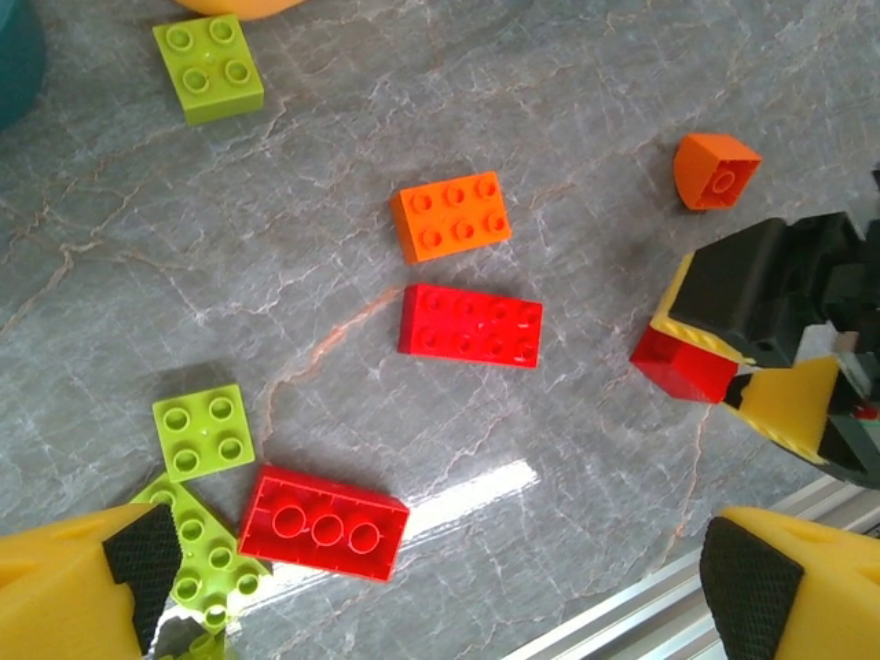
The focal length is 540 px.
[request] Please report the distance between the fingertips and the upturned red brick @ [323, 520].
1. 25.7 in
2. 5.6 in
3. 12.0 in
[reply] 2. 5.6 in
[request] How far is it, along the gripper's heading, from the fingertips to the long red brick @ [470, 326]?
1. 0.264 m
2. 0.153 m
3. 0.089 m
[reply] 2. 0.153 m
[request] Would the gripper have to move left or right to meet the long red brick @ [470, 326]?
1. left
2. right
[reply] 2. right
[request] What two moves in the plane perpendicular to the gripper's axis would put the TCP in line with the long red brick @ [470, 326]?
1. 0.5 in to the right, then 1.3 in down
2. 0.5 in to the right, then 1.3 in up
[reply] 1. 0.5 in to the right, then 1.3 in down
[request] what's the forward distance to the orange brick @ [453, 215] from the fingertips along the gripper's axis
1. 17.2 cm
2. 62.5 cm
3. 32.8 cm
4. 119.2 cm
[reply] 1. 17.2 cm
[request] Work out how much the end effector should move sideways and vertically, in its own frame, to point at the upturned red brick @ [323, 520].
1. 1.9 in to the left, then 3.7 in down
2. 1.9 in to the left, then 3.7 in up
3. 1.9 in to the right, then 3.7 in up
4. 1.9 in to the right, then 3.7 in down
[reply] 1. 1.9 in to the left, then 3.7 in down
